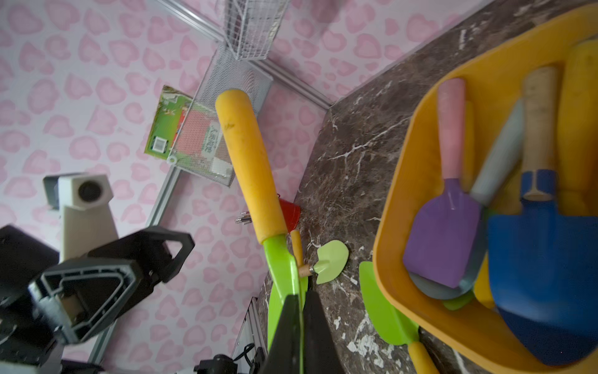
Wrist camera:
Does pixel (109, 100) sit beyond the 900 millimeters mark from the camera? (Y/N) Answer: N.
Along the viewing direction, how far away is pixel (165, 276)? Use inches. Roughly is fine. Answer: 9 inches.
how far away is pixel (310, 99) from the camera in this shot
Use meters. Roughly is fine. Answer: 0.78 meters.
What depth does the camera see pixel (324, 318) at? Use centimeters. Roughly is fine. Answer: 8 centimeters.
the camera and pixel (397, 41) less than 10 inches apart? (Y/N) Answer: N.
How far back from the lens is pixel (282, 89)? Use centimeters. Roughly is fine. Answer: 77 centimeters.
